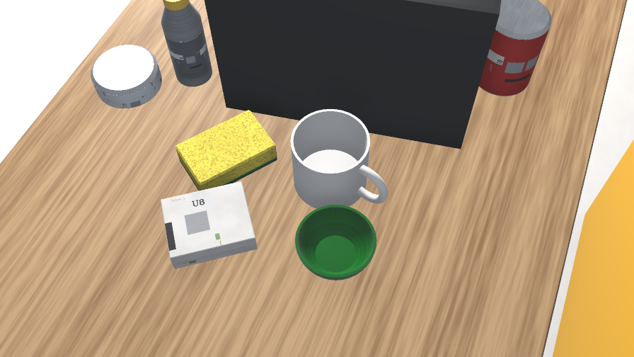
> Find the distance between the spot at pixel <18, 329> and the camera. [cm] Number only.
69.9
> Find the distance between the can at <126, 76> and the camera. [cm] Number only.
84.0
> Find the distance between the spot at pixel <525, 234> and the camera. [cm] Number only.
75.1
